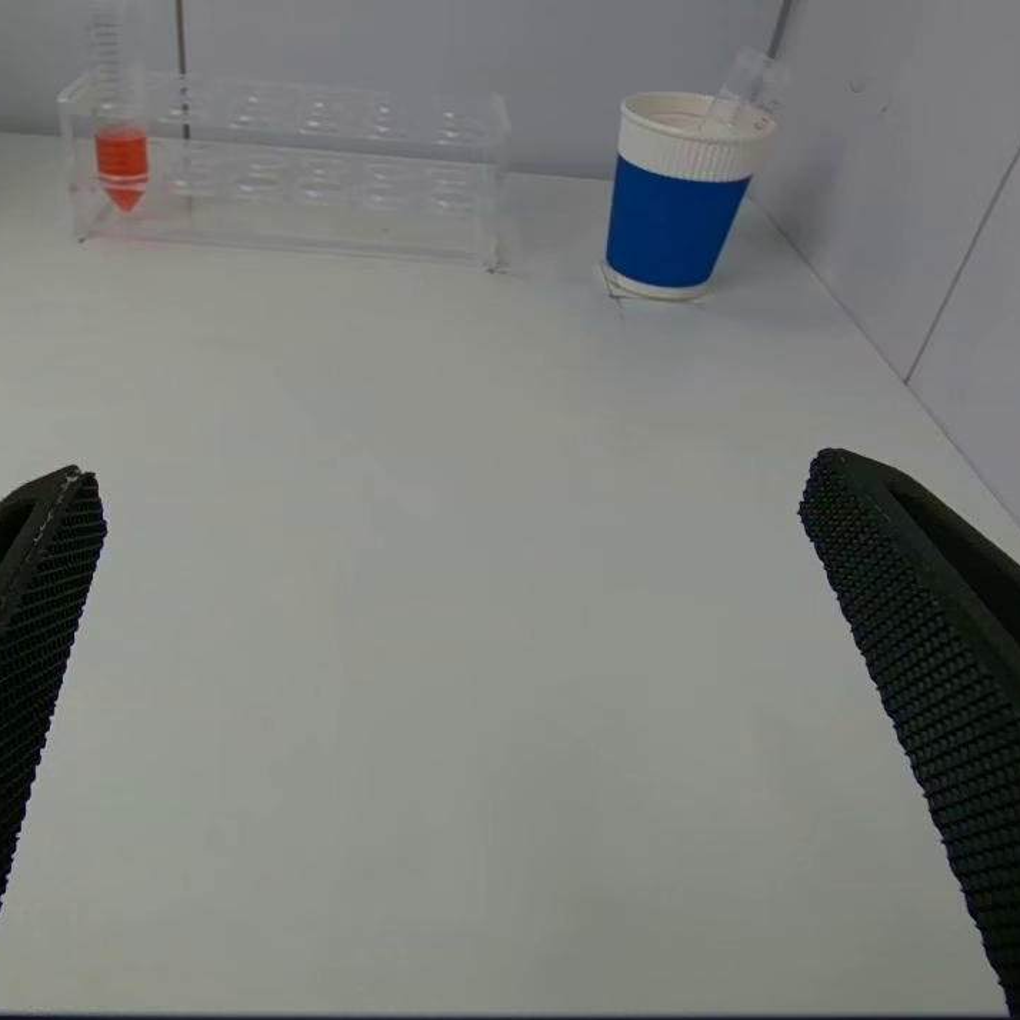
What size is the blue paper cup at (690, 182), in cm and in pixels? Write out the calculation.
Physical span ≈ 11.0 cm
Edge pixels: (678, 299), (700, 95)
Span in pixels = √((700 - 678)² + (299 - 95)²) = 205 px
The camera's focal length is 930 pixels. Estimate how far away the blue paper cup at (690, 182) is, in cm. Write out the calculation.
Depth = focal length × physical span / span in pixels = 930 × 11.0 / 205 = 49.9 cm
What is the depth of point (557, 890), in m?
0.23
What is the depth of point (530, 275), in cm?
52.3
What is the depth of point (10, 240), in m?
0.51
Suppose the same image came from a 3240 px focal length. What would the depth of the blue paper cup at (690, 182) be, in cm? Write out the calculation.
Depth = focal length × physical span / span in pixels = 3240 × 11.0 / 205 = 173.9 cm
